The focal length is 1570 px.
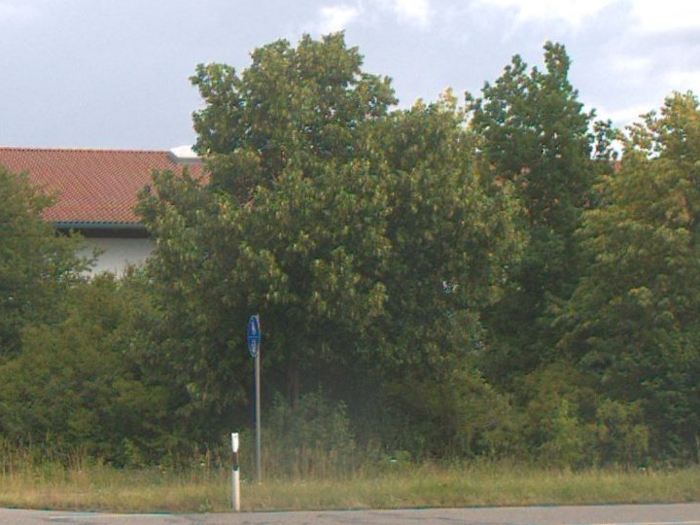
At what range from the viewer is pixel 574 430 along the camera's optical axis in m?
31.4

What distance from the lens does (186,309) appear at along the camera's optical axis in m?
31.7

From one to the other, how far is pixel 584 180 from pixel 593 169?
135 cm

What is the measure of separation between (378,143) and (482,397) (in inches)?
283

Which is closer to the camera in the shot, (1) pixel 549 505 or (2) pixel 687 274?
(1) pixel 549 505

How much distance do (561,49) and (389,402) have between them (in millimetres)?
10572

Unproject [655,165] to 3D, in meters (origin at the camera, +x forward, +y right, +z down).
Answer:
(33.25, 6.16, -1.86)

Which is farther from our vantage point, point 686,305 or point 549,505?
point 686,305

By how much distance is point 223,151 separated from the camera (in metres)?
32.3

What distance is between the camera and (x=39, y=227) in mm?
37193

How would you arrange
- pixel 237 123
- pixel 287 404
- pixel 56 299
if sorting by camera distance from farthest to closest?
pixel 56 299 > pixel 237 123 > pixel 287 404

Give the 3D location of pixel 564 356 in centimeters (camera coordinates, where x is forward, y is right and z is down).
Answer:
(3557, 468, 199)

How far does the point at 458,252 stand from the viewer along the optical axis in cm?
3048

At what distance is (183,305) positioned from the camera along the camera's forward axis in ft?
102

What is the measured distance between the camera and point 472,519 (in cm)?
1887

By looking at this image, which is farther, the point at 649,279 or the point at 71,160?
the point at 71,160

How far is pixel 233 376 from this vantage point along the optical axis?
1181 inches

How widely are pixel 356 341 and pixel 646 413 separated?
598 centimetres

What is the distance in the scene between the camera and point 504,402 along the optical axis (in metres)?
34.9

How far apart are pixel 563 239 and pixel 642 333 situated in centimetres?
457

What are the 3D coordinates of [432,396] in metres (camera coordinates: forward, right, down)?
(34.33, 1.76, 2.76)

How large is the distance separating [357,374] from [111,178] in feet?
75.7

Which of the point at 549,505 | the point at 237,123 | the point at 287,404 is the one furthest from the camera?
the point at 237,123
